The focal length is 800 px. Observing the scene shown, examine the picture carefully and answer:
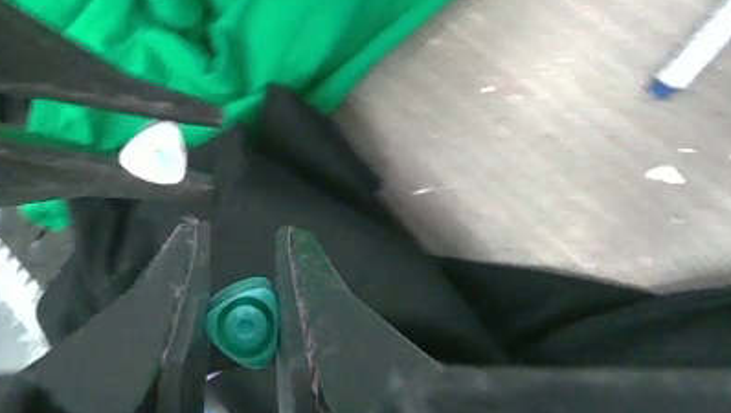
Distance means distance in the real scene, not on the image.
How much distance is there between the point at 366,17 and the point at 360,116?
0.052 meters

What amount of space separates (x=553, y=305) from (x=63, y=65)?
0.254 m

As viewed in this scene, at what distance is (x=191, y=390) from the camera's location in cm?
9.6

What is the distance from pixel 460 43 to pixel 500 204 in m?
0.077

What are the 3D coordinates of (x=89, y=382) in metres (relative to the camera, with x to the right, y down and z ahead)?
(-0.026, 0.017, 0.074)

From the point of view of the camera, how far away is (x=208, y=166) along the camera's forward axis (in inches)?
13.81

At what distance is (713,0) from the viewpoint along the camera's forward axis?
333 mm

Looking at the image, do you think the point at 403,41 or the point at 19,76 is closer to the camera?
the point at 19,76

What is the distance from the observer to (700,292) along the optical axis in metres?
0.339

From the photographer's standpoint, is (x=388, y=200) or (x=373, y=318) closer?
(x=373, y=318)

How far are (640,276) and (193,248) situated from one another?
0.274 metres

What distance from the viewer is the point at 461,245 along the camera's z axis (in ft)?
1.267

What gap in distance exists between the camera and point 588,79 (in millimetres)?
355

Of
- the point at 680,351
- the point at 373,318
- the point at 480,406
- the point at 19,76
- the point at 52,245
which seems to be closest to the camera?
the point at 480,406

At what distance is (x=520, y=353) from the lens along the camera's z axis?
1.216ft

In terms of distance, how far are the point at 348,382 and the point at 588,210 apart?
301 millimetres

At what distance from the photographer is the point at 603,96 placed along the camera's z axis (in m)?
0.354

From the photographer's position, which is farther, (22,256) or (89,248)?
(22,256)

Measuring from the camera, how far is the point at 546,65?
0.361 metres

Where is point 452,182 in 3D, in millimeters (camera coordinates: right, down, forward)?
(40, -12, 384)

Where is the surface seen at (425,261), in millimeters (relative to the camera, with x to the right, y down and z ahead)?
(24, 23, 349)

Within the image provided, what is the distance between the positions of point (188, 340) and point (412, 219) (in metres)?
0.306

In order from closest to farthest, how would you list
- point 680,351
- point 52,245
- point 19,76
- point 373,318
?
point 373,318
point 19,76
point 680,351
point 52,245
